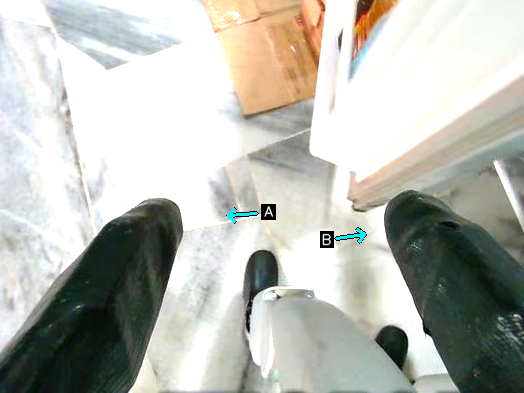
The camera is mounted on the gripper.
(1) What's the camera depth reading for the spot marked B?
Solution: ~68.8 centimetres
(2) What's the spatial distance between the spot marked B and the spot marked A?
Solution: ~28.0 centimetres
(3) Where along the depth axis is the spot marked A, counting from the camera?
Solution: ~68.5 centimetres
